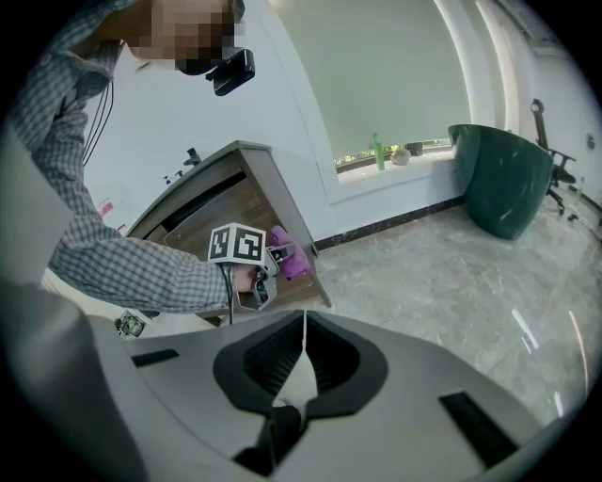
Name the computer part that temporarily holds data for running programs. RAM (main memory)
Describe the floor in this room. Shiny grey, marble-like floor
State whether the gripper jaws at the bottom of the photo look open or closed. Closed, or nearly so
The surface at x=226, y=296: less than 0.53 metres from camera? yes
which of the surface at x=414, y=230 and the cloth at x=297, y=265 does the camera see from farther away Farther: the surface at x=414, y=230
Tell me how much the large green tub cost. I can't tell what the tub cost from a photo.
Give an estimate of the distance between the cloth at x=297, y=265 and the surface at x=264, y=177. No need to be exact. Somewhere around 0.30 metres.
